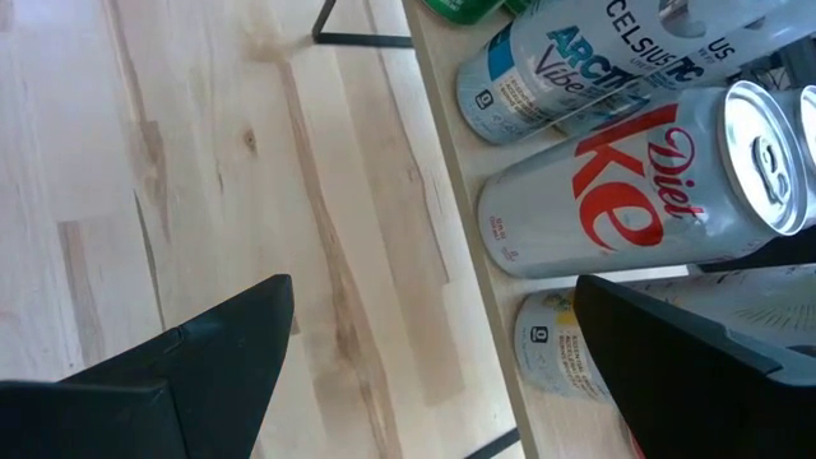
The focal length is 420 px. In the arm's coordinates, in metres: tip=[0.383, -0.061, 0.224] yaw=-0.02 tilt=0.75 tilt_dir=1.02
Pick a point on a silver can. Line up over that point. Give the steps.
Silver can: at (757, 300)
Where the gripper would land: (288, 323)
Error right in the image ~ 0.105 m
Error up in the image ~ 0.001 m
Image right, in the arm's axes = (cos(yaw), sin(yaw)) = (cos(-0.02), sin(-0.02)) = (1.000, -0.020)
Image up, in the arm's axes = (-sin(yaw), cos(yaw)) = (0.020, 1.000)
Move = error right * image right + error up * image up = 0.105 * (1.000, -0.020) + 0.001 * (0.020, 1.000) = (0.105, -0.001) m
Target = tip + move = (0.383, -0.061) + (0.105, -0.001) = (0.488, -0.062) m
Distance to move = sqrt(0.105**2 + (-0.001)**2) = 0.105 m
Lined up before the move (within 0.02 m)? 0.105 >= 0.02, so no
